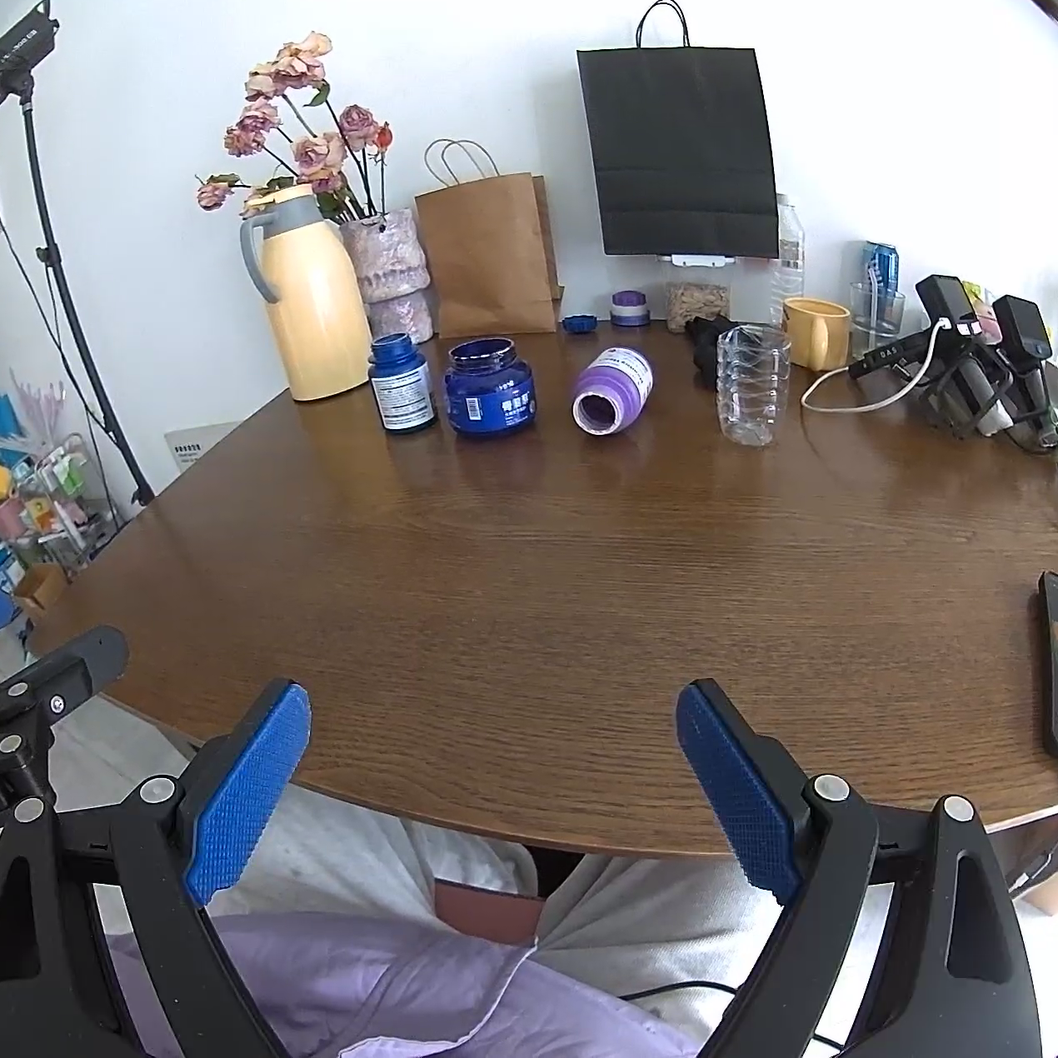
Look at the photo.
(1) If this photo were flipped top to bottom, would the purple bottle @ [613, 390] appear to the right or left of the small blue bottle @ [400, 371]?
Solution: right
(2) If the image were rotated 180 degrees, which side of the purple bottle @ [613, 390] would the small blue bottle @ [400, 371] be on, right or left?
Solution: right
